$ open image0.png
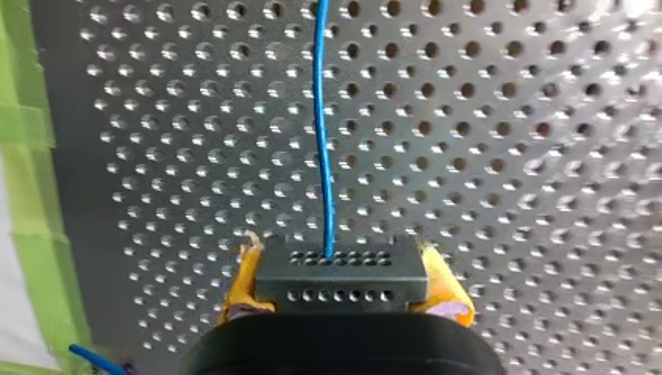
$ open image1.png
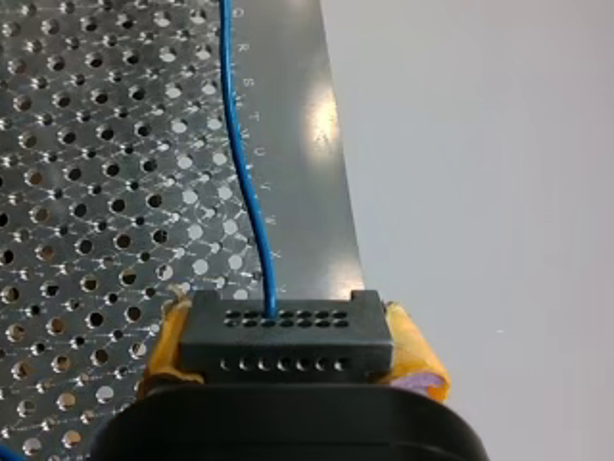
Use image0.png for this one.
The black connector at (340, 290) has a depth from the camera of 109 millimeters.
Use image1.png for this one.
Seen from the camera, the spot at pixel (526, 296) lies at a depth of 371 millimeters.
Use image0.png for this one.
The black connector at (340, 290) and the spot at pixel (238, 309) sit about 25 millimeters from each other.
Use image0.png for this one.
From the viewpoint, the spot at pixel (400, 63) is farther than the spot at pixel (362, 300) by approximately 134 millimeters.
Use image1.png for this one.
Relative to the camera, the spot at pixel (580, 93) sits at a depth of 387 millimeters.
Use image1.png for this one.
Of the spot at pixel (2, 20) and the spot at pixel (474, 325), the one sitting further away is the spot at pixel (474, 325).
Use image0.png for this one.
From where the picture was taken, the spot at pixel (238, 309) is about 112 millimeters away.
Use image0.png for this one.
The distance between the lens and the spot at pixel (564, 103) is 238 millimeters.
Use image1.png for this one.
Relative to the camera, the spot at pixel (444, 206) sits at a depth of 361 millimeters.
